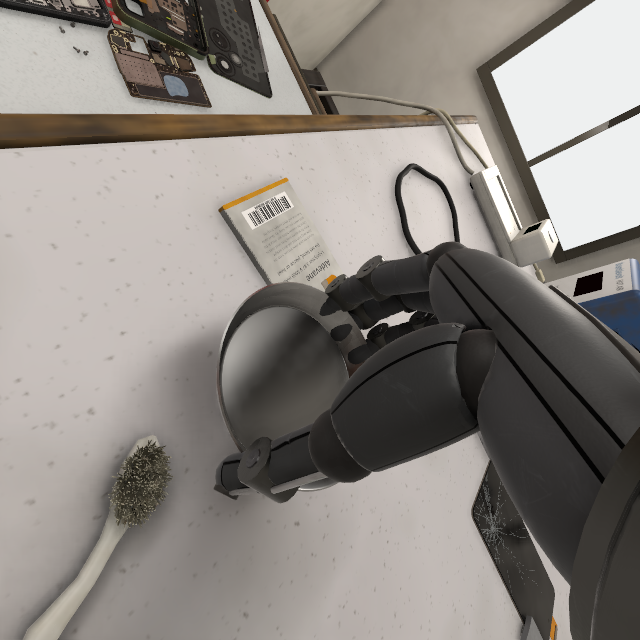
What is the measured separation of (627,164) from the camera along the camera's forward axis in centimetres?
131.0

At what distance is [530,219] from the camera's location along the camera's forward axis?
1546 mm

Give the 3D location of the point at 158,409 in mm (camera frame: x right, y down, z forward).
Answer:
(-69, 38, 165)

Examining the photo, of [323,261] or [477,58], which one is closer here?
[323,261]

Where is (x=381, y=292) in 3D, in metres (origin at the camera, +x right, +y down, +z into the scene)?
(0.023, -0.010, 0.148)

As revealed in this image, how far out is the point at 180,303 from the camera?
185mm

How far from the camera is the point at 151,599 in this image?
0.476ft

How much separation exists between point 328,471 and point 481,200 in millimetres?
535

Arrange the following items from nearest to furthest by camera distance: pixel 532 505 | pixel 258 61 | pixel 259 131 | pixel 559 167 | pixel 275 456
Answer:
pixel 532 505, pixel 275 456, pixel 259 131, pixel 258 61, pixel 559 167

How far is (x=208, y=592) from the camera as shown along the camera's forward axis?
16.0cm

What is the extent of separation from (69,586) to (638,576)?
0.154 m

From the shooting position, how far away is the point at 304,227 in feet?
0.844

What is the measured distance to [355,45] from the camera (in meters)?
1.662

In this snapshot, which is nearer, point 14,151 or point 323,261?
point 14,151

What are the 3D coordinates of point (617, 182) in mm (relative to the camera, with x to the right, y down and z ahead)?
(1028, -475, 1343)

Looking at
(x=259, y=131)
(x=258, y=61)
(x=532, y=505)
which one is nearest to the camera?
(x=532, y=505)

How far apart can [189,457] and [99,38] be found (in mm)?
292

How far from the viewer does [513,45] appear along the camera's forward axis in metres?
1.353

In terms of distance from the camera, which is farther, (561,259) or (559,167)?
(561,259)

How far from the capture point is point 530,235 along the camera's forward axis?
0.521 metres

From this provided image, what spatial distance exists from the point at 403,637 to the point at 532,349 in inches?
9.63

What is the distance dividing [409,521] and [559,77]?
161.7cm

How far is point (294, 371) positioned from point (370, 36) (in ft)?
6.229
